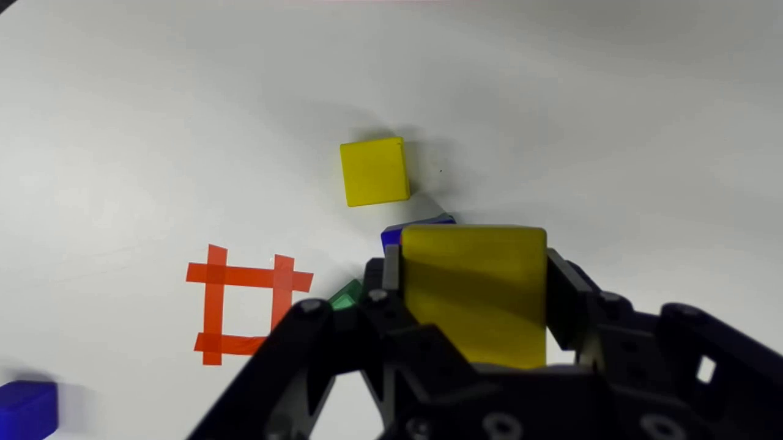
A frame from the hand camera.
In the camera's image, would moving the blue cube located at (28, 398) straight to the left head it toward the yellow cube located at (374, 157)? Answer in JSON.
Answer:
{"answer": "no"}
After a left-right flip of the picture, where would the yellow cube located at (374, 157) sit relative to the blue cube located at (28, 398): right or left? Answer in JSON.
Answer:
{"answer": "left"}
